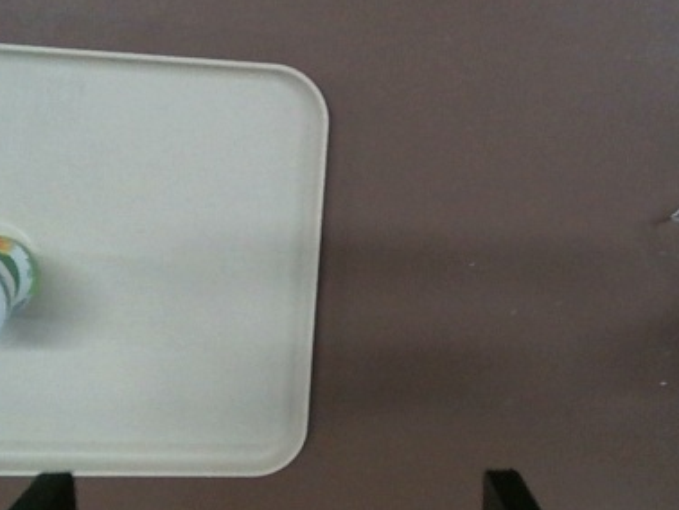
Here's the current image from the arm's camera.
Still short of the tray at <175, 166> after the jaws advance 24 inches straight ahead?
no

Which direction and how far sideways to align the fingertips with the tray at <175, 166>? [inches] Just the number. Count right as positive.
-3.3

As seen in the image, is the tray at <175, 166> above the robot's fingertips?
yes

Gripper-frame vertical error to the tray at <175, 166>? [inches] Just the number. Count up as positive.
2.4

